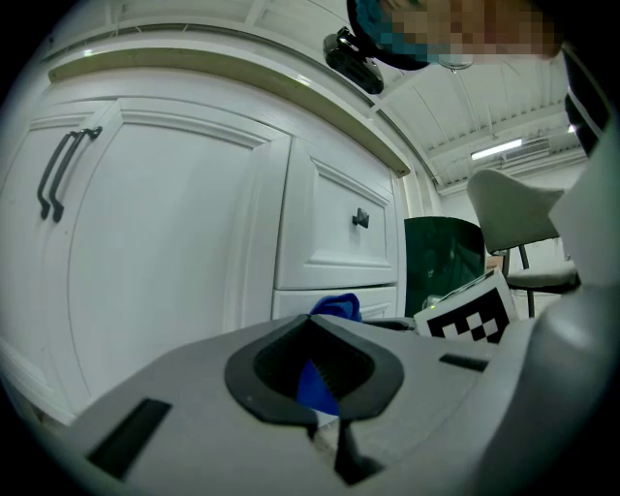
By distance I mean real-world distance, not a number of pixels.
**dist the point at (232, 199) to the point at (280, 227)?**
6 cm

**dist the point at (428, 205) to the point at (418, 189)?**
85 cm

**dist the point at (220, 288) to the point at (352, 150)?**
33 cm

**What distance is the point at (232, 199) from the camera at?**
15 cm

